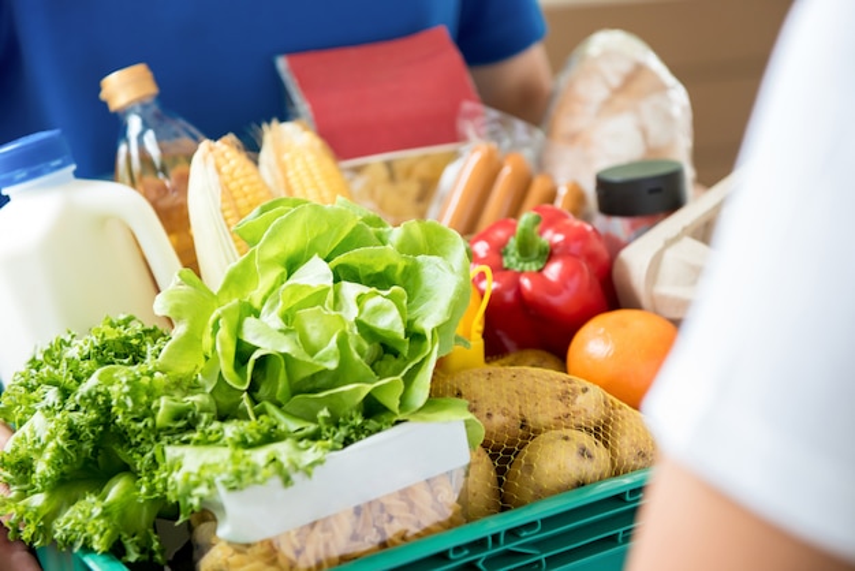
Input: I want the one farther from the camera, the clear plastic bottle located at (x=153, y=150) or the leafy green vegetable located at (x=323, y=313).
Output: the clear plastic bottle
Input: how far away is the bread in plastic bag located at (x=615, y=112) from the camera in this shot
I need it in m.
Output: ~1.561 metres
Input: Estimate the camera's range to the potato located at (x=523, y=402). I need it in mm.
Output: ~1111 millimetres
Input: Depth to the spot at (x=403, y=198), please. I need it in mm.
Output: ~1485 millimetres
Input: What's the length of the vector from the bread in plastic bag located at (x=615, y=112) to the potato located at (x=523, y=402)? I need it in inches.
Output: ~20.8 inches
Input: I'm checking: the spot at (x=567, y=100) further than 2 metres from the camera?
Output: no
